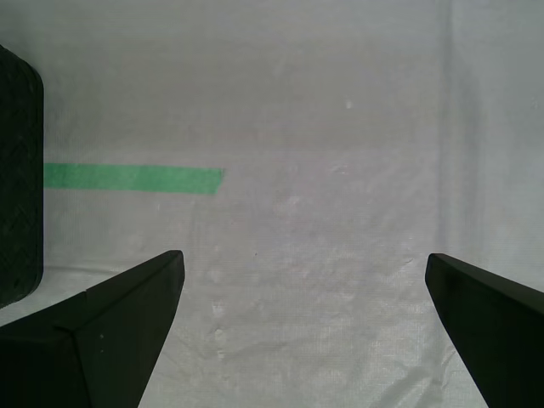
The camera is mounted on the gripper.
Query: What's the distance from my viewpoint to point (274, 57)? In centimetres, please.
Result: I'd estimate 24.6 cm.
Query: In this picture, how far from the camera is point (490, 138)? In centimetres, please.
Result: About 24.8 cm.
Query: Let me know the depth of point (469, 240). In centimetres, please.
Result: Point (469, 240) sits about 24.4 cm away.
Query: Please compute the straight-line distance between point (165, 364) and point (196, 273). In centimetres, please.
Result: I'd say 7.1 cm.
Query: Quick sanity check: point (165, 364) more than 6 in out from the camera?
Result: yes
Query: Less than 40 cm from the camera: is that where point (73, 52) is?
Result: yes
